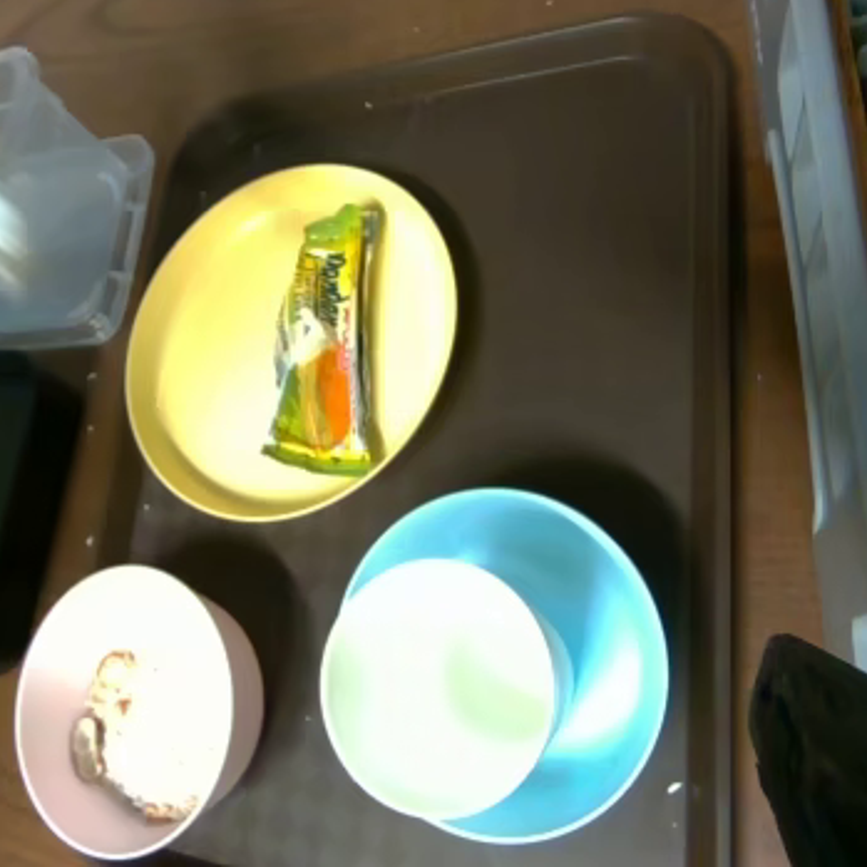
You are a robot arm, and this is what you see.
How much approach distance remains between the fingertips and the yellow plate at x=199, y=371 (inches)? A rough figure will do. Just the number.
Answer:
13
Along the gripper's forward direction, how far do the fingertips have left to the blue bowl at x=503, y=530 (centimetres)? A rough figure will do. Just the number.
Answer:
20
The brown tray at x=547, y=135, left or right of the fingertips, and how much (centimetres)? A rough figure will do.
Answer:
right: 10
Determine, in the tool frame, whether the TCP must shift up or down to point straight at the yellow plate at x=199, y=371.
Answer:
down
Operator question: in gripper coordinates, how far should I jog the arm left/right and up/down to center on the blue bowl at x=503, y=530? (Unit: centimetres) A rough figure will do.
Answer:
right: 6 and down: 10
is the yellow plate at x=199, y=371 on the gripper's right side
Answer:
Nope
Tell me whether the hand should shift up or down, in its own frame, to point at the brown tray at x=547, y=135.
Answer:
up
